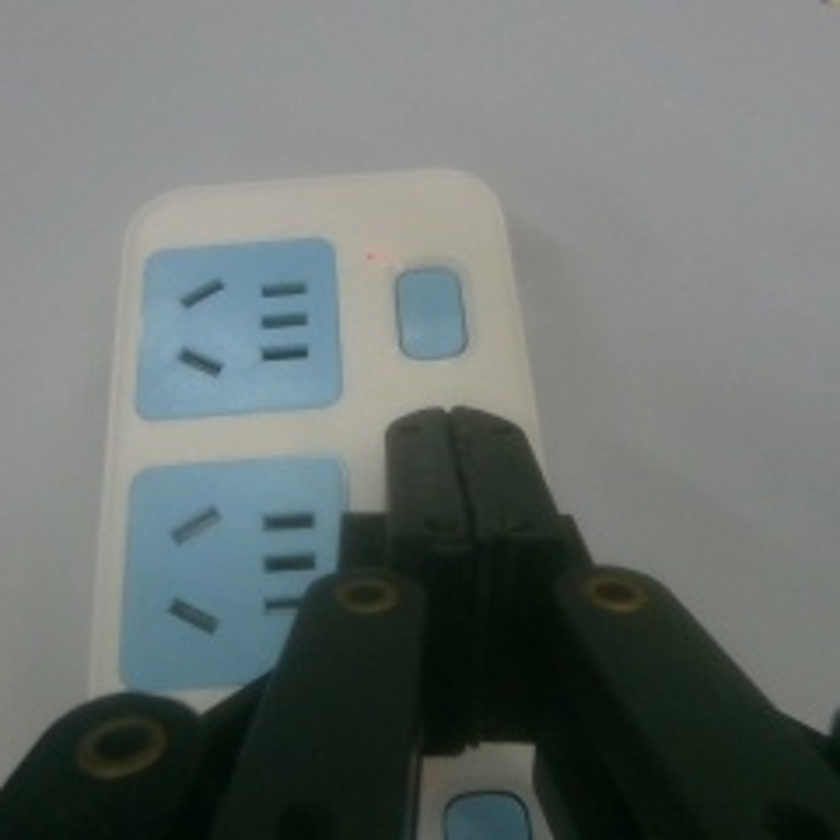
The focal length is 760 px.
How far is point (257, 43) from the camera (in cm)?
19.7
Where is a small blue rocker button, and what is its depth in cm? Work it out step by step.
Position in the image: (425, 313)
Edge pixels: (397, 313), (463, 313)
Apparent size = 463 - 397 = 66 px
Actual size ≈ 1.2 cm
Depth = focal length × actual size / apparent size = 760 × 1.2 / 66 = 13.8 cm
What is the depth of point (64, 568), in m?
0.144
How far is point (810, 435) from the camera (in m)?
0.152
